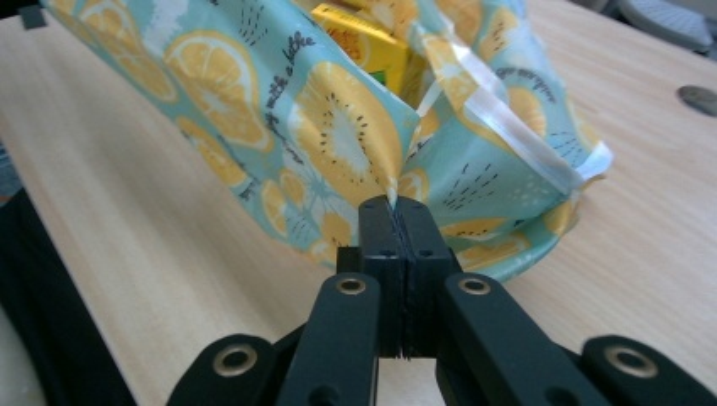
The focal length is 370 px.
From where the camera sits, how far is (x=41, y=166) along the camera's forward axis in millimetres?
269

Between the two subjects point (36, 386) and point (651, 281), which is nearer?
point (36, 386)

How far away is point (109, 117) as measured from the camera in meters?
0.30

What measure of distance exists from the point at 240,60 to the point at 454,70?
91 mm

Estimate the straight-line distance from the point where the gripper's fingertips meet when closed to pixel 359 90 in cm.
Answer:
4.6

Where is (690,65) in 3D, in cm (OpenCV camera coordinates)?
(36.0, -14.9, 39.6)

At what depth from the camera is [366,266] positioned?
0.263 feet

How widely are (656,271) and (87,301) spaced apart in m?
0.36

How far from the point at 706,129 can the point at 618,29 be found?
17.4 centimetres

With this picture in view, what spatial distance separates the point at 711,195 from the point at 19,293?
51.8cm

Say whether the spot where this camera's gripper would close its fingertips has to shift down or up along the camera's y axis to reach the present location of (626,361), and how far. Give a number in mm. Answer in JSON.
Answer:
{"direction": "down", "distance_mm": 18}

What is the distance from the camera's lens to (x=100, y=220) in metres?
0.24

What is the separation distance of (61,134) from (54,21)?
0.613 feet

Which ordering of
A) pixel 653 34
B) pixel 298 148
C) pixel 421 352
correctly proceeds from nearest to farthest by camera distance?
pixel 421 352
pixel 298 148
pixel 653 34

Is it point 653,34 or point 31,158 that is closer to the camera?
point 31,158

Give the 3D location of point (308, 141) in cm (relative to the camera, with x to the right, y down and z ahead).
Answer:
(-1.9, -2.4, 14.2)

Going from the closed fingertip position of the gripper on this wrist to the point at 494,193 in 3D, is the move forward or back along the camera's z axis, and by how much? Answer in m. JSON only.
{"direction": "forward", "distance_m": 0.041}

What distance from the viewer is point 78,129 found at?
29.4 centimetres

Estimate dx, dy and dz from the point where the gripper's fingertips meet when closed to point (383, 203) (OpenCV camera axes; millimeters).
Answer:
(-1, -6, 3)

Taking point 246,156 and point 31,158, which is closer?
point 246,156

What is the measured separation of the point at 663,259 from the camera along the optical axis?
0.817 feet

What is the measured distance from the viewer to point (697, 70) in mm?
390

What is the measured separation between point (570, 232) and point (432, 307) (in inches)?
8.83

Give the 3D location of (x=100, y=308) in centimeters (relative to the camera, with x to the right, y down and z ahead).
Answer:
(-14.7, 6.0, 20.8)

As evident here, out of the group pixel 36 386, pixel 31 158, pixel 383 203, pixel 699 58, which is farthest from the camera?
pixel 699 58

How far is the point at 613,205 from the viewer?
0.902ft

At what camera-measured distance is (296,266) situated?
23.2cm
